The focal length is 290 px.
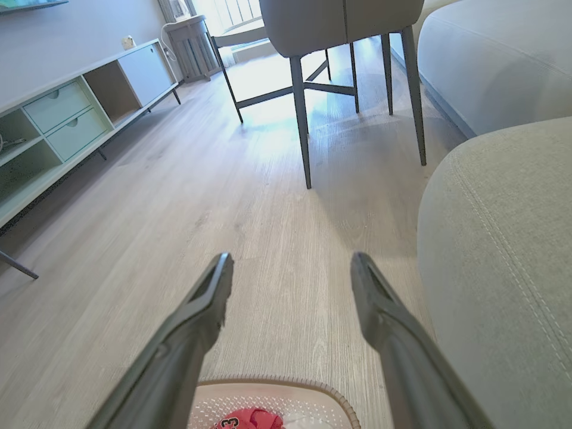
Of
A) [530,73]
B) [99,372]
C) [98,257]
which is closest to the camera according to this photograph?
[530,73]

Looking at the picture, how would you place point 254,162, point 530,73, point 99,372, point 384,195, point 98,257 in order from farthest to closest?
point 254,162
point 98,257
point 384,195
point 99,372
point 530,73

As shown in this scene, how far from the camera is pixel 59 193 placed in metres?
1.730

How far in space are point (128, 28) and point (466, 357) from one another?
3461 millimetres

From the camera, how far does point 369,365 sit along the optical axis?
52.7cm

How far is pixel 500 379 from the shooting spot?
238 mm

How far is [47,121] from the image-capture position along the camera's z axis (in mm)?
1424

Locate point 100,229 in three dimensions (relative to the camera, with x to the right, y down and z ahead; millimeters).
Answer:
(-783, 64, 1237)

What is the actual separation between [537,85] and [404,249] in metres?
0.424

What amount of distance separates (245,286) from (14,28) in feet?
7.220

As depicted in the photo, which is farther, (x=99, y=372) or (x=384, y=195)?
(x=384, y=195)

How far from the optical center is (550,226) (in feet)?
0.800

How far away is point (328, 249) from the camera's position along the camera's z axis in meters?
0.778

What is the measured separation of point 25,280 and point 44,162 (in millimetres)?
699

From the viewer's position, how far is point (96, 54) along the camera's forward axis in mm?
2266

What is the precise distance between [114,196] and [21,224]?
1.850 feet

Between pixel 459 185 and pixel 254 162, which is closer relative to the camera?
pixel 459 185

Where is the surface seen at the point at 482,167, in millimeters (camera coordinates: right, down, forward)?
(234, -57, 344)

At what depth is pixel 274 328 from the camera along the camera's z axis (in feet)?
2.098

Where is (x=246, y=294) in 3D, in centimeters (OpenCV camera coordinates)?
(-10.0, 20.0, 73.8)

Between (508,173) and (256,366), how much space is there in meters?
0.536

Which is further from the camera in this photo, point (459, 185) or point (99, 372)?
point (99, 372)

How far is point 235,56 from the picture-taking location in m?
3.441
